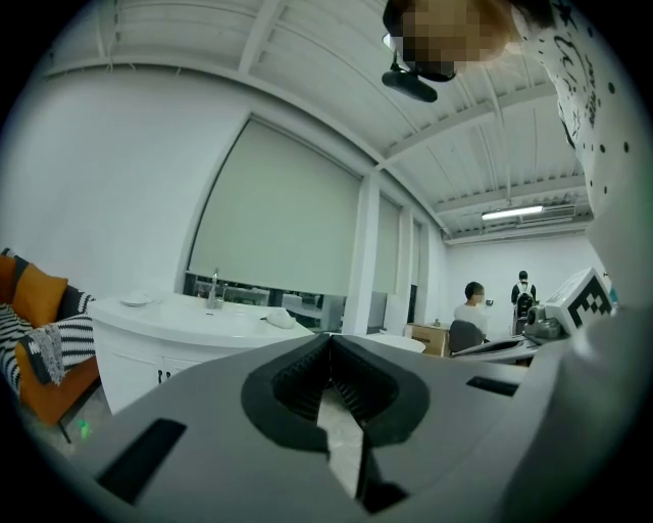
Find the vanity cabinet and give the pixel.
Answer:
(139,362)

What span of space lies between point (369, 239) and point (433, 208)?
1947 mm

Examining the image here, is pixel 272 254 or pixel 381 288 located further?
pixel 381 288

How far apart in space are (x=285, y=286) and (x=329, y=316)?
86.6 centimetres

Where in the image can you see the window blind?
[274,215]

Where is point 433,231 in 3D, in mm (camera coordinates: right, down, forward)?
(2304, -633, 2960)

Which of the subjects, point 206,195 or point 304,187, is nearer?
point 206,195

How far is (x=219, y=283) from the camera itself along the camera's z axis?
4.864ft

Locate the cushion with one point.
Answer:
(36, 290)

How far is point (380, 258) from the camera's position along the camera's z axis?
2094 millimetres

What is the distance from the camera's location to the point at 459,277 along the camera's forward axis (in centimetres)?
314.7

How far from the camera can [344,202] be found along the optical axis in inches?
68.79

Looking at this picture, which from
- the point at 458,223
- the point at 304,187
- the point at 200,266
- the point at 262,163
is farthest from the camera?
the point at 458,223

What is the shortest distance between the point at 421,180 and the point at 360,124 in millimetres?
1360

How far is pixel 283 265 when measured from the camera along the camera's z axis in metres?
1.31

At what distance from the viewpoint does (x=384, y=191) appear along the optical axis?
217.2 centimetres

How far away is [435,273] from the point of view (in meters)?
2.86

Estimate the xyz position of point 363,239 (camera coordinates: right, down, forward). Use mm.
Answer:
(414, -239, 1738)

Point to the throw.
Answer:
(41, 345)

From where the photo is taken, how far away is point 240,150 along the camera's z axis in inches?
42.69

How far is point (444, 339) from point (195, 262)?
100.77 inches
